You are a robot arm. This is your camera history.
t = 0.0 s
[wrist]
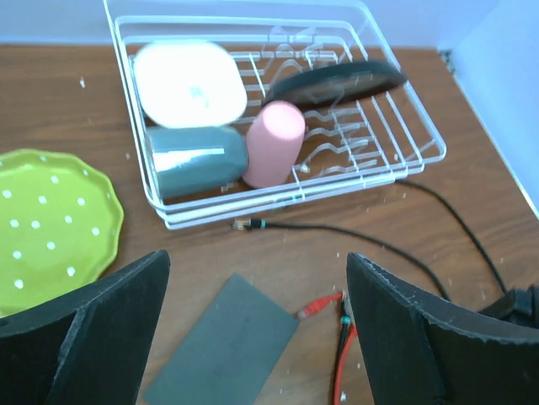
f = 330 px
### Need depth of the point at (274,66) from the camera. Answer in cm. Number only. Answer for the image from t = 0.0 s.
57

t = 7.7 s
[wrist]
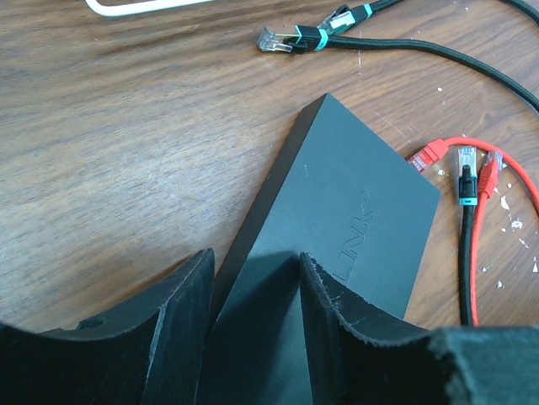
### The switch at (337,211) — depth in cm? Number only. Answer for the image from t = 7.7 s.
17

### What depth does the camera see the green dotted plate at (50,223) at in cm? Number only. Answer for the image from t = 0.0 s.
37

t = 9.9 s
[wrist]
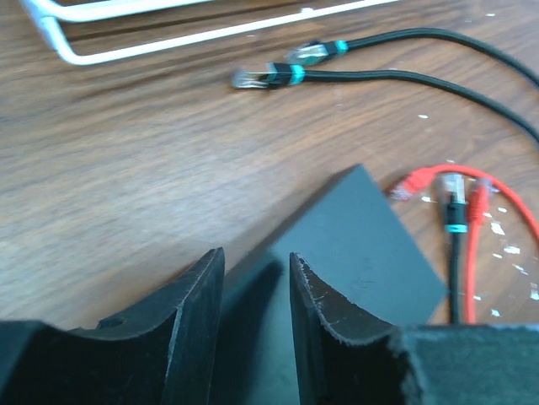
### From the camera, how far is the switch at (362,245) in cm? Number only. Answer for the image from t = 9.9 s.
18

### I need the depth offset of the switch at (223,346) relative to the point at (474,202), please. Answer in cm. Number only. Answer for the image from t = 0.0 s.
-24

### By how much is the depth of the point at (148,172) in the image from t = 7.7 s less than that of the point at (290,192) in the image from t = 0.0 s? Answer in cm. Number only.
30

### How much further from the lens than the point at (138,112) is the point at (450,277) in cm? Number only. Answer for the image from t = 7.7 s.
9

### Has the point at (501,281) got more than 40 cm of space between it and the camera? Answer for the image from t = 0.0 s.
Yes

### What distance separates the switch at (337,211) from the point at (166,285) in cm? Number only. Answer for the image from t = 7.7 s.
10

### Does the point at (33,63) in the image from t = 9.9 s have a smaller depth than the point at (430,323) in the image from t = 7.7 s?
Yes

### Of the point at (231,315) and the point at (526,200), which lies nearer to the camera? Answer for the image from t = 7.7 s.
point at (231,315)

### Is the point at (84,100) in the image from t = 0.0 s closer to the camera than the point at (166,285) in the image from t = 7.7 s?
No

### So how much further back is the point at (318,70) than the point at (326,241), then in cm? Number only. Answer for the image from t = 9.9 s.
5

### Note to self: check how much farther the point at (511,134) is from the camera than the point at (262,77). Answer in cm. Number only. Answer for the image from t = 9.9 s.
12

